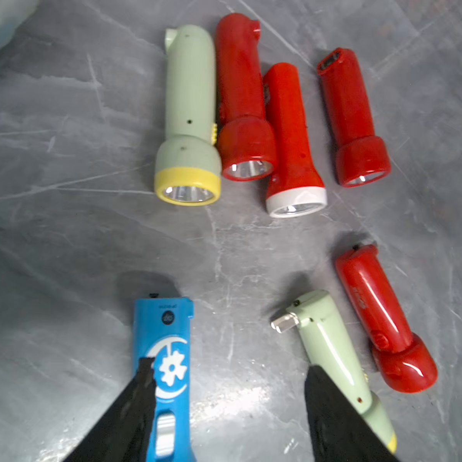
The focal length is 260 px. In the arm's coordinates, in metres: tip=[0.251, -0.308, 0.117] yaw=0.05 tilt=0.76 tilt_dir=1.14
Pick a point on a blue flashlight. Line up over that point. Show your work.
Blue flashlight: pixel (161, 323)
Where the gripper would land: (190, 341)
Offset right in the picture: about -0.018 m
Offset up in the picture: about 0.011 m
Picture right, in the arm's axes = (cos(yaw), sin(yaw)) = (cos(0.05), sin(0.05)) = (0.999, 0.050)
Picture up, in the arm's axes = (-sin(yaw), cos(yaw)) = (-0.050, 0.999)
Move = offset right * picture right + offset up * picture up = -0.018 * (0.999, 0.050) + 0.011 * (-0.050, 0.999) = (-0.019, 0.010) m
New position = tip + move = (0.251, -0.308) + (-0.019, 0.010) = (0.232, -0.298) m
Distance to move = sqrt((-0.019)^2 + 0.010^2) = 0.021 m
Already lined up (within 0.02 m)? 0.021 >= 0.02, so no
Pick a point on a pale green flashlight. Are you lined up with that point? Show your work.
Pale green flashlight: pixel (187, 158)
Where the gripper would land: (190, 341)
Offset right in the picture: about -0.009 m
Offset up in the picture: about 0.105 m
Picture right, in the arm's axes = (cos(yaw), sin(yaw)) = (cos(0.05), sin(0.05)) = (0.999, 0.050)
Picture up, in the arm's axes = (-sin(yaw), cos(yaw)) = (-0.050, 0.999)
Move = offset right * picture right + offset up * picture up = -0.009 * (0.999, 0.050) + 0.105 * (-0.050, 0.999) = (-0.014, 0.104) m
New position = tip + move = (0.251, -0.308) + (-0.014, 0.104) = (0.237, -0.204) m
Distance to move = sqrt((-0.014)^2 + 0.104^2) = 0.105 m
Lined up (within 0.02 m)? 0.105 >= 0.02, so no
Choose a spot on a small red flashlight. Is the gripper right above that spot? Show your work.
Small red flashlight: pixel (295, 195)
Where the gripper would land: (190, 341)
Offset right in the picture: about 0.073 m
Offset up in the picture: about 0.092 m
Picture right, in the arm's axes = (cos(yaw), sin(yaw)) = (cos(0.05), sin(0.05)) = (0.999, 0.050)
Picture up, in the arm's axes = (-sin(yaw), cos(yaw)) = (-0.050, 0.999)
Move = offset right * picture right + offset up * picture up = 0.073 * (0.999, 0.050) + 0.092 * (-0.050, 0.999) = (0.068, 0.096) m
New position = tip + move = (0.251, -0.308) + (0.068, 0.096) = (0.319, -0.212) m
Distance to move = sqrt(0.068^2 + 0.096^2) = 0.118 m
Lined up (within 0.02 m)? 0.118 >= 0.02, so no
